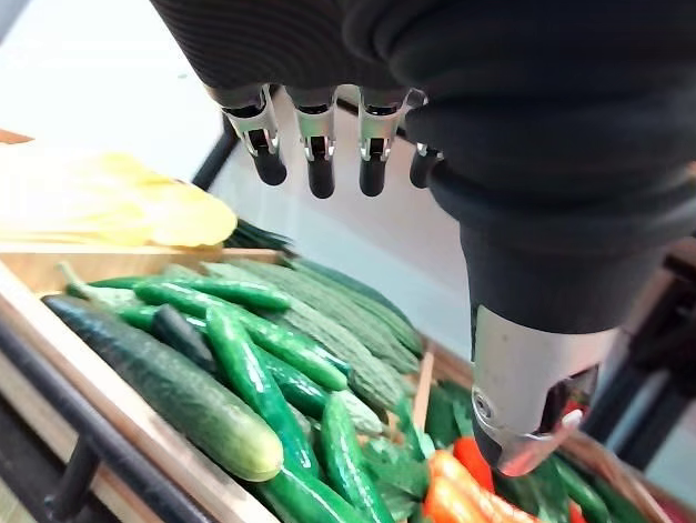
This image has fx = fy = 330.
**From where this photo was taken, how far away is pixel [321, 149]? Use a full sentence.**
From the lens, pixel [321, 149] is about 17.6 centimetres away.

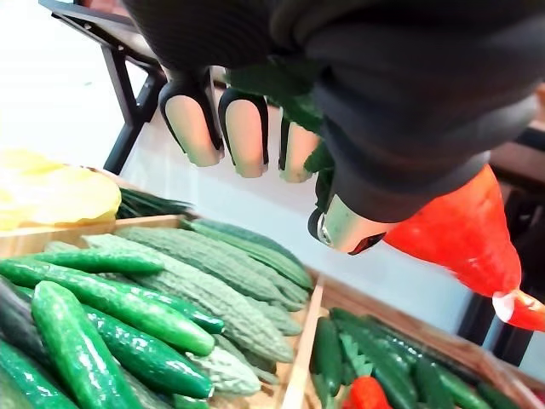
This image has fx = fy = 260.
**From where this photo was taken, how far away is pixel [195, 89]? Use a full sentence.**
From the lens, pixel [195, 89] is about 10.0 centimetres away.

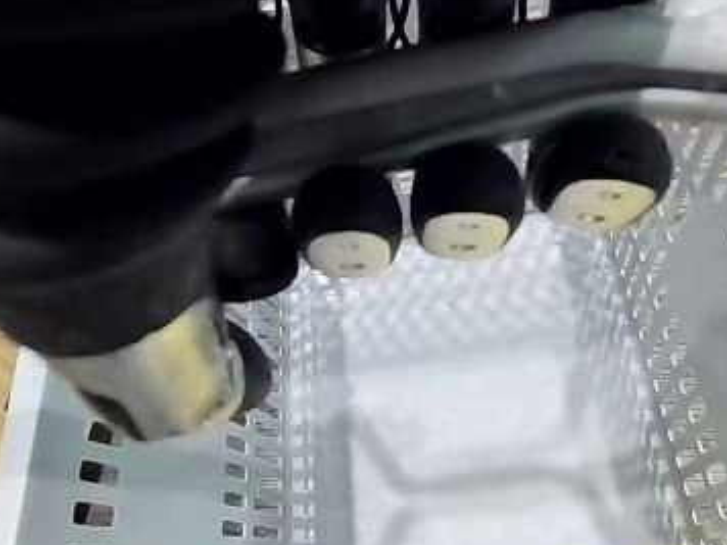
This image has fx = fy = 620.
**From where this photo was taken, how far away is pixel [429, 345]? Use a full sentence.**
From the lens, pixel [429, 345] is about 37.6 centimetres away.

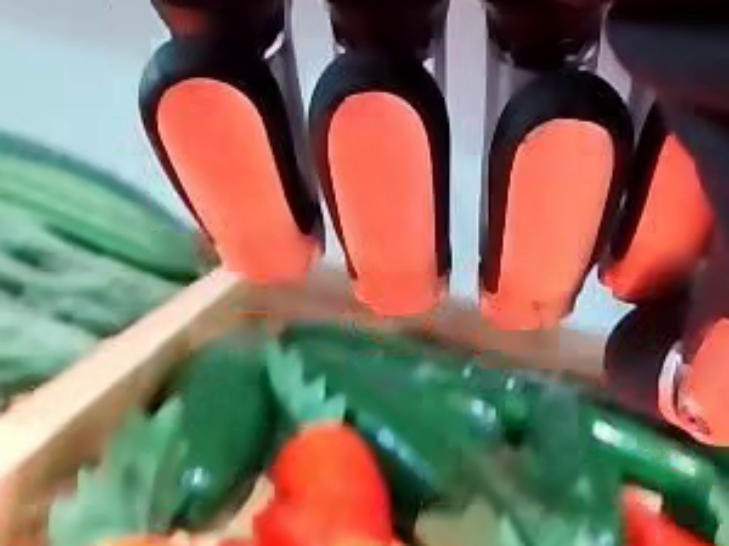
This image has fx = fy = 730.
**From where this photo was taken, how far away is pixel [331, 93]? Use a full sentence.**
From the lens, pixel [331, 93] is about 10.0 centimetres away.

